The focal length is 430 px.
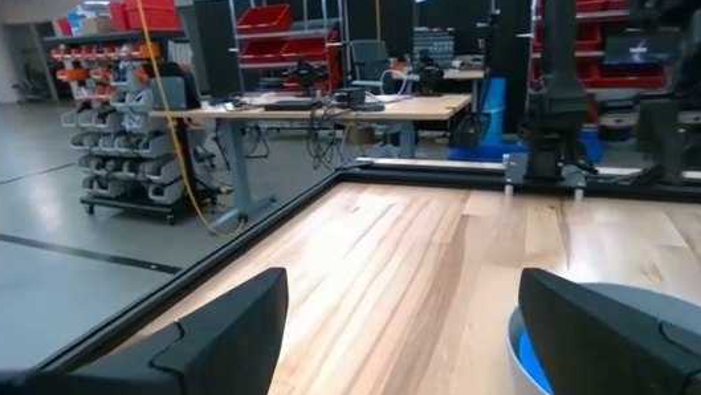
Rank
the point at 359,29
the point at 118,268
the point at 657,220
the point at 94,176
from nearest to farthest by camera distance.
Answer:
the point at 657,220, the point at 118,268, the point at 94,176, the point at 359,29

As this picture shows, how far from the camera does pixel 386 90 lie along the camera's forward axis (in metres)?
3.062

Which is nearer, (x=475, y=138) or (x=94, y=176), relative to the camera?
(x=475, y=138)

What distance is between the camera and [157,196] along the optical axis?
3.078 meters

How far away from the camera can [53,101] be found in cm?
603.3

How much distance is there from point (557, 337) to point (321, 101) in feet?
7.816

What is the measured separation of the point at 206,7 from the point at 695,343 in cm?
591.4

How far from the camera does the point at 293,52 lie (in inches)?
191.69

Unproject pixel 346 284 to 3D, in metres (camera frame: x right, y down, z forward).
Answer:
(-0.004, 0.097, 0.476)

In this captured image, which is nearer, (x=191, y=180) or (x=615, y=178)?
(x=615, y=178)

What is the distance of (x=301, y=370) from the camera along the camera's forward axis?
34.8 centimetres

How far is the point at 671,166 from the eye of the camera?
34.7 cm

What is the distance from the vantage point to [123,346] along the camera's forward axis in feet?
1.312

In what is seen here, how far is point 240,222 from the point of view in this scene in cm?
309.4

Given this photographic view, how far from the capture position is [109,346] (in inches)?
15.61

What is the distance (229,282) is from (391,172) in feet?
1.374

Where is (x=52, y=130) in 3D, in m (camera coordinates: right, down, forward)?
(-3.713, -0.830, 5.509)

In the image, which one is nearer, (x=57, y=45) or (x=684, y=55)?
(x=684, y=55)

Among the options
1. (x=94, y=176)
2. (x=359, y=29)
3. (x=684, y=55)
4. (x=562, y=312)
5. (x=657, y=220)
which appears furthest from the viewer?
(x=359, y=29)

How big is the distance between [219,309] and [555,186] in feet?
2.340

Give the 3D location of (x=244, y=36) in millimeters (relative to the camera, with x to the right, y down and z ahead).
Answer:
(-1197, -1827, 5002)

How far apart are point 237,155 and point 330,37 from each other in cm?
224.9

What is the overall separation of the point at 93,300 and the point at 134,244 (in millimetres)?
675
